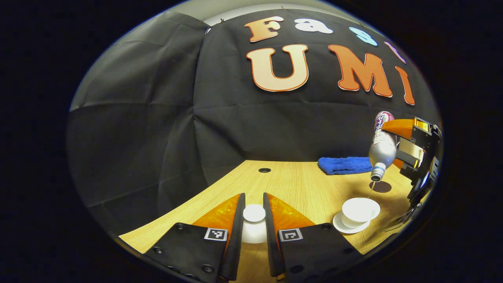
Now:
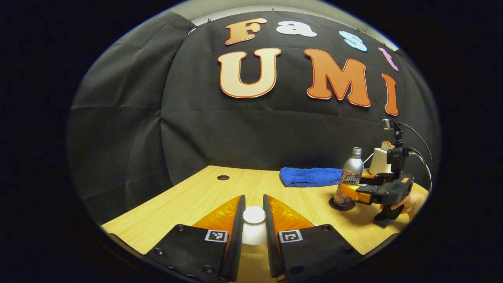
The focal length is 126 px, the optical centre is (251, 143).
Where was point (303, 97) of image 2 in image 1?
[335, 89]
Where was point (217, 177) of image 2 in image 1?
[259, 170]
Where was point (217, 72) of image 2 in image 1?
[248, 68]
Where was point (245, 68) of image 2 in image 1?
[276, 64]
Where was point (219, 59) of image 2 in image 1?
[248, 55]
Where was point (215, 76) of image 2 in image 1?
[246, 71]
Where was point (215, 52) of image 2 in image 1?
[240, 49]
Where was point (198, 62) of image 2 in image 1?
[225, 59]
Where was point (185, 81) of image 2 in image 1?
[215, 78]
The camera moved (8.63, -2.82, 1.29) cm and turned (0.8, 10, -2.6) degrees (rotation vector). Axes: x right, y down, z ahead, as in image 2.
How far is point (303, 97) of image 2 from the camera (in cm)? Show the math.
In image 1: (335, 89)
Lens distortion: too large to triangulate
Estimated depth ≈ 49.2 cm
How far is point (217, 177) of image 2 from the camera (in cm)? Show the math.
In image 1: (259, 170)
Lens distortion: too large to triangulate
Estimated depth ≈ 53.9 cm
